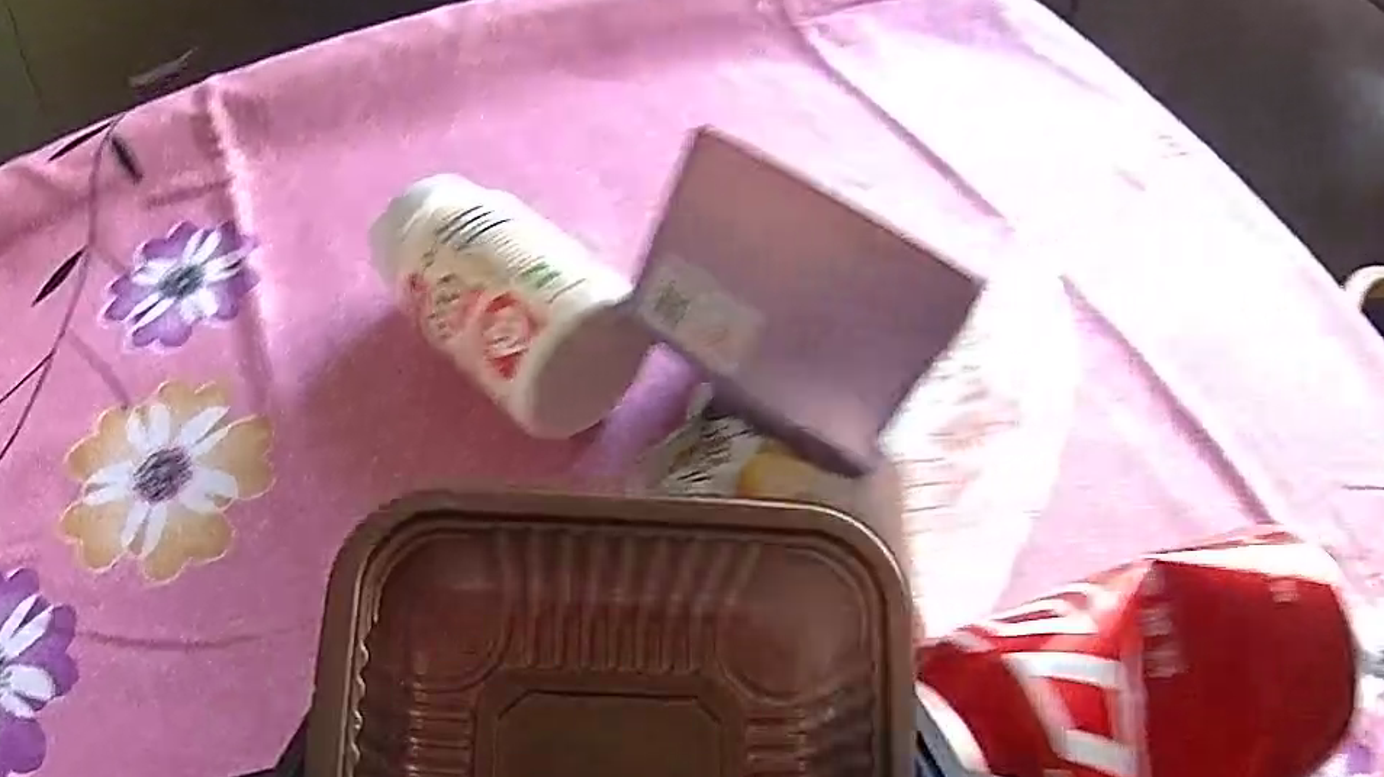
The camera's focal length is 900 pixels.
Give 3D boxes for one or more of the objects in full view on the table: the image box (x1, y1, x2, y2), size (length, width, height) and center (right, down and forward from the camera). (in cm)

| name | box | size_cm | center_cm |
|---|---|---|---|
| white plastic bottle | [370, 174, 651, 439] | [8.4, 4.0, 4.5] | [-5.5, -2.0, 24.4] |

